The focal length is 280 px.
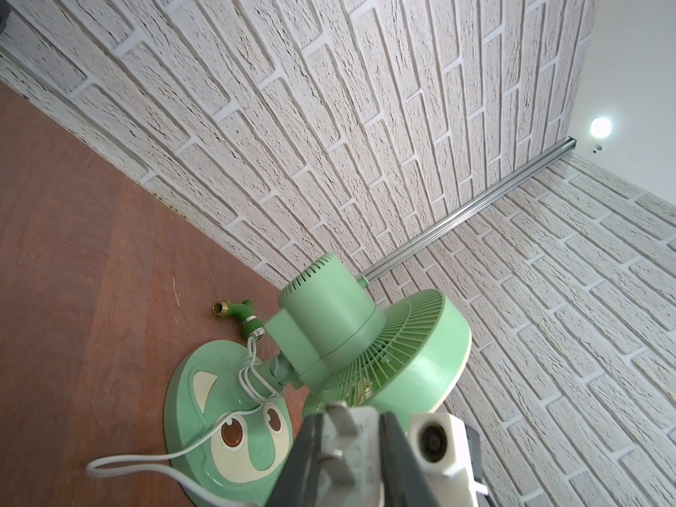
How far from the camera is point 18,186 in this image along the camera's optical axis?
31.0cm

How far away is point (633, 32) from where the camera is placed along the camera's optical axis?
0.570 metres

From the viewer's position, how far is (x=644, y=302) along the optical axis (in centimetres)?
57.4

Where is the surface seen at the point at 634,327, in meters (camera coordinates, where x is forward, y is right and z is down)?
(0.562, 0.627, 0.145)

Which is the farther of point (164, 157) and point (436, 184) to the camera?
point (436, 184)

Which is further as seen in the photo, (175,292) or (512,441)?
(512,441)

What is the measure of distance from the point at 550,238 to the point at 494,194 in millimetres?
194

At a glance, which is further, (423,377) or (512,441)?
(512,441)

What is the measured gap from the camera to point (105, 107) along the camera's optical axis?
0.430m

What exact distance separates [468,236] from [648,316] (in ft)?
1.361

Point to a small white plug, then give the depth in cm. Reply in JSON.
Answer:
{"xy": [355, 442], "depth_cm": 8.2}

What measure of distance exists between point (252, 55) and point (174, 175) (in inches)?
9.11

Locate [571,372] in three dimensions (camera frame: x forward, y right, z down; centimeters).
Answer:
(57.5, 49.9, 23.9)

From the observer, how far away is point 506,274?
2.415 feet

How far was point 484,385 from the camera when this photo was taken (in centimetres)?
63.7

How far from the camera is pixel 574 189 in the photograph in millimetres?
764

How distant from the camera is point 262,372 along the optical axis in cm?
36.7

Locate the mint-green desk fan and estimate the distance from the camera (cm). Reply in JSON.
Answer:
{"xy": [347, 334], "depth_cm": 30.8}

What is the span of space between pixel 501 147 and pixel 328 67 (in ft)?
1.757
